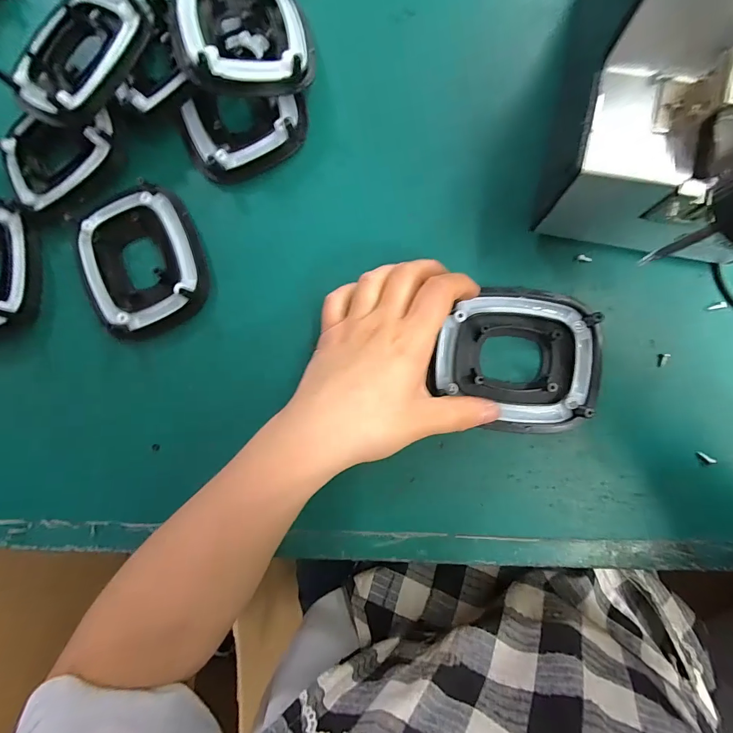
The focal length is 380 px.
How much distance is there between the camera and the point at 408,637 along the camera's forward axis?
0.317 m

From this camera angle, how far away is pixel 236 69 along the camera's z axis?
25.3 centimetres

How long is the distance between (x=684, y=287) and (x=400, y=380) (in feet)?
0.676

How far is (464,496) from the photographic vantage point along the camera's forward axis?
26.2 cm

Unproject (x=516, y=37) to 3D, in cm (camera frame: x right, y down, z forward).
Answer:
(10.5, -23.1, 26.7)

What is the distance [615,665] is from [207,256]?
1.325ft

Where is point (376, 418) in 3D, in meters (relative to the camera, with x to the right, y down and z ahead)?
(0.005, 0.028, 0.208)

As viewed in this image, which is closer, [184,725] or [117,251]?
[184,725]

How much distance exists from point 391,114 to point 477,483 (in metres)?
0.274

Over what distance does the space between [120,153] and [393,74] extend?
219 millimetres

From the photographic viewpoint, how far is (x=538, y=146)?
0.257 m

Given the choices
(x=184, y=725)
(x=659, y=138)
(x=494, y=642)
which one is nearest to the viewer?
(x=659, y=138)

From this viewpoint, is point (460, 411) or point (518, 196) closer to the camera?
point (460, 411)

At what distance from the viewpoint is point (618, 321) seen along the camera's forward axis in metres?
0.259

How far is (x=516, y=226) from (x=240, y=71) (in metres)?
0.212

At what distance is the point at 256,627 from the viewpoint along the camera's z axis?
0.555 metres

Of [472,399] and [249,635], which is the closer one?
[472,399]

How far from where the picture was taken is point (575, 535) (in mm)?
250

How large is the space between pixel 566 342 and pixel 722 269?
113 mm

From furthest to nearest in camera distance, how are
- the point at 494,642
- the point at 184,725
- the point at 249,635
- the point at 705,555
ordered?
the point at 249,635 > the point at 494,642 > the point at 705,555 > the point at 184,725

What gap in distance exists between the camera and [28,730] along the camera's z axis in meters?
0.199

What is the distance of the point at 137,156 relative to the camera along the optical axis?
0.300m

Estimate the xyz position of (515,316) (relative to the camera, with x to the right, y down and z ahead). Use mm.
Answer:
(101, -34, 257)
